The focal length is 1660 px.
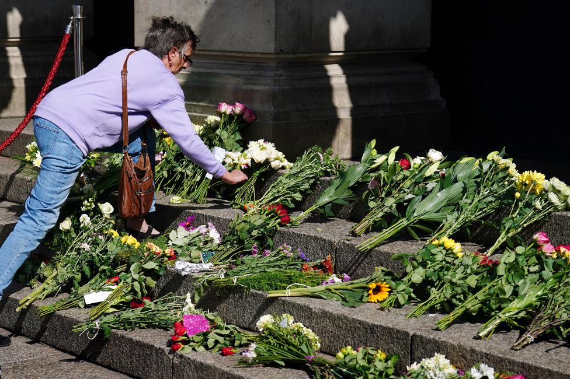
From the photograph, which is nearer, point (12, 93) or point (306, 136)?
point (306, 136)

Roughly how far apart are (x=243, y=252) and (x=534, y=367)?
3.39m

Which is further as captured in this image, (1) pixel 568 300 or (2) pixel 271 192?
(2) pixel 271 192

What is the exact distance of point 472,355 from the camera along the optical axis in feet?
23.0

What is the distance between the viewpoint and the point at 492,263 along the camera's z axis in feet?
25.9

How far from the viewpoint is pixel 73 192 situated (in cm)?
1046

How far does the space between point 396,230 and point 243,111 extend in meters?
2.74

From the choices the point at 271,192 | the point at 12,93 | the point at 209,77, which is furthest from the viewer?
the point at 12,93

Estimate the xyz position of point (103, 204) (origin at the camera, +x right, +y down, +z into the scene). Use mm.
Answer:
(-1100, 94, 10047)

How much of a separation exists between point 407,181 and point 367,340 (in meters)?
1.77

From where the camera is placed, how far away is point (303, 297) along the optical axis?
8.50m

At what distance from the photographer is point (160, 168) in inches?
454

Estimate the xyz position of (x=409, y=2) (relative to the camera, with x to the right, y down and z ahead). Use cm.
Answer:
(96, -145, 1280)

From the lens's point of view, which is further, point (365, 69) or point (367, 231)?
point (365, 69)

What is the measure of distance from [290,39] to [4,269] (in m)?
3.12

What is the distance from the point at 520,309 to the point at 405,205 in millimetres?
2189

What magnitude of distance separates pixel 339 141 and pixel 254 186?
1.14 meters

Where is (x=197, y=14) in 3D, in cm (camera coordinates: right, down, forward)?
(-64, -129, 1224)

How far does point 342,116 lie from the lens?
12.0 m

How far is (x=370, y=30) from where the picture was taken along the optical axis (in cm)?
1236

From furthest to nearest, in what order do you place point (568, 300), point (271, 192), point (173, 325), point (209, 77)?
point (209, 77)
point (271, 192)
point (173, 325)
point (568, 300)

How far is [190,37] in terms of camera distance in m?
9.55

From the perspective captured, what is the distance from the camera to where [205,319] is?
8328mm
